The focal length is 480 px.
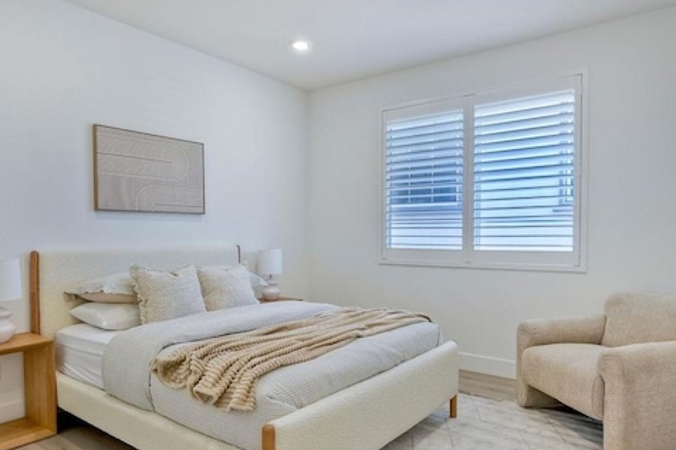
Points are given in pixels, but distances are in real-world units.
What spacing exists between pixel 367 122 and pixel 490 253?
68.1 inches

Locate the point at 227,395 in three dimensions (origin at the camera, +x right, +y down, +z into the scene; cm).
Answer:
(-44, 68, 189)

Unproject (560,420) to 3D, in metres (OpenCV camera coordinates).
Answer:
(1.39, 1.22, 2.91)

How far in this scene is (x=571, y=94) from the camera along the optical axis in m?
3.55

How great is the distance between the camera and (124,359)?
239cm

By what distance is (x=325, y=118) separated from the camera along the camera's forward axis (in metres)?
4.97

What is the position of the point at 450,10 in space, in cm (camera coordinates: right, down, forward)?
(75, -142, 327)

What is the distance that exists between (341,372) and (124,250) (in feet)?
6.77

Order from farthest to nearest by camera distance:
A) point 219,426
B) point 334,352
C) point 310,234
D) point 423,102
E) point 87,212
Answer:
point 310,234
point 423,102
point 87,212
point 334,352
point 219,426

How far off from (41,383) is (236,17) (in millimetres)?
2667

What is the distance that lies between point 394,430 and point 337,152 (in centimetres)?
309

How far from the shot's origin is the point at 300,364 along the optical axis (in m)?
2.08

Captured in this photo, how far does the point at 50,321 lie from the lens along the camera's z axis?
300 cm

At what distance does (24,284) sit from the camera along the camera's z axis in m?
2.97

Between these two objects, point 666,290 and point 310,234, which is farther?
point 310,234

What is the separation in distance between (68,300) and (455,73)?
3.41 meters

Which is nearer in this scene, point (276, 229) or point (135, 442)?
point (135, 442)

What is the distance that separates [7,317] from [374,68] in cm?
338

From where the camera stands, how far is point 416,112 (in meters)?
4.33

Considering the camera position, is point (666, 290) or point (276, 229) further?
point (276, 229)

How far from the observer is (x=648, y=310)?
9.65ft

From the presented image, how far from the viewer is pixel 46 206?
3088 mm

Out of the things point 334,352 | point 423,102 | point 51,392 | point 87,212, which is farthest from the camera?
point 423,102
